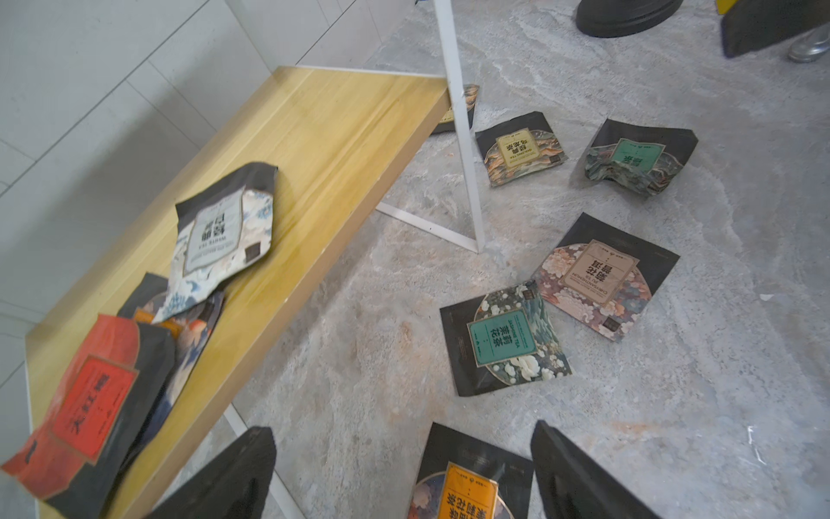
**Question:** Tell me the sideways distance I'd have to cover to line up with the white-label tea bag at (226, 219).
**Answer:** 0.101 m to the left.

**Question:** distance camera the white-label tea bag at (226, 219)
**Answer:** About 0.166 m.

